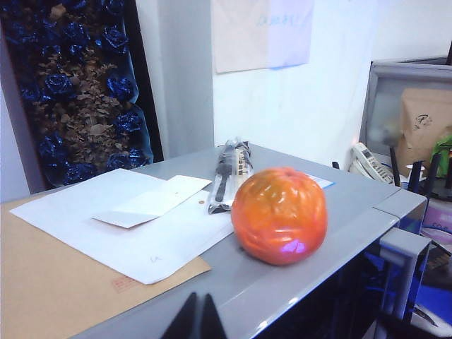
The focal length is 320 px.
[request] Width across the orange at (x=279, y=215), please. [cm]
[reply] 7.5 centimetres
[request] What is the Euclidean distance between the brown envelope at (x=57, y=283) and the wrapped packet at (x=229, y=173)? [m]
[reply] 0.239 metres
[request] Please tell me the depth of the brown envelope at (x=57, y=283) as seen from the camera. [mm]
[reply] 239 millimetres
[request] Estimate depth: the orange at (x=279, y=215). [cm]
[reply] 23.1 centimetres
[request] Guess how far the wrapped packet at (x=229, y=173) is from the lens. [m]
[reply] 0.425 metres
